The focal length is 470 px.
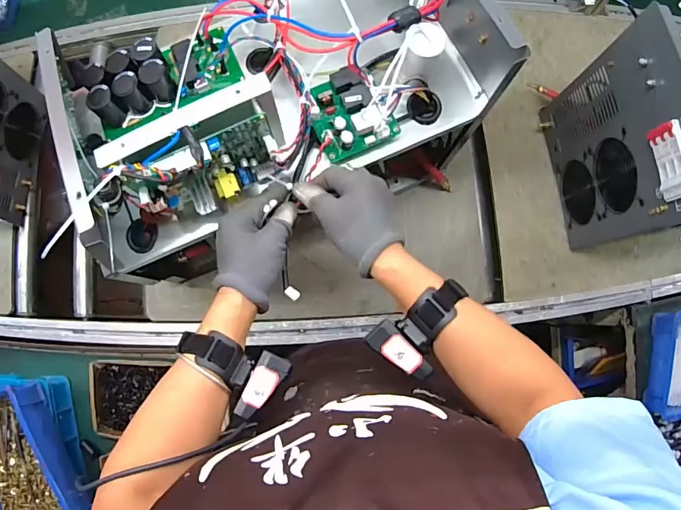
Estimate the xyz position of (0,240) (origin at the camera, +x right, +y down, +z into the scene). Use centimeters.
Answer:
(-70.5, -1.0, 78.9)

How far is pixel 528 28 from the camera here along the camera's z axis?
0.876m

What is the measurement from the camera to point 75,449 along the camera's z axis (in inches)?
27.15

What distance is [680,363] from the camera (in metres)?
0.754

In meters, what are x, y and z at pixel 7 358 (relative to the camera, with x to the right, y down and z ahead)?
(-0.652, 0.229, 0.745)

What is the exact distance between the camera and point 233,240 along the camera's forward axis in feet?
1.441

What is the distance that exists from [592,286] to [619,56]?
1.462ft

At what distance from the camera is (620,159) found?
24.26 inches

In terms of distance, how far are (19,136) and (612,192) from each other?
1.070m

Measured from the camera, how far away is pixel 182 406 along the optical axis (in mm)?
364

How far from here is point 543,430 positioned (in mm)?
312

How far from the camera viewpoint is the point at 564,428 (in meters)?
0.294

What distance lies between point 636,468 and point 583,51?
37.89 inches

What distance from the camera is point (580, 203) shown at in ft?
2.434

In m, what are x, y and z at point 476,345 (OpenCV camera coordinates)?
(0.119, 0.080, 0.392)

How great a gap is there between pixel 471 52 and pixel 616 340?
957 millimetres
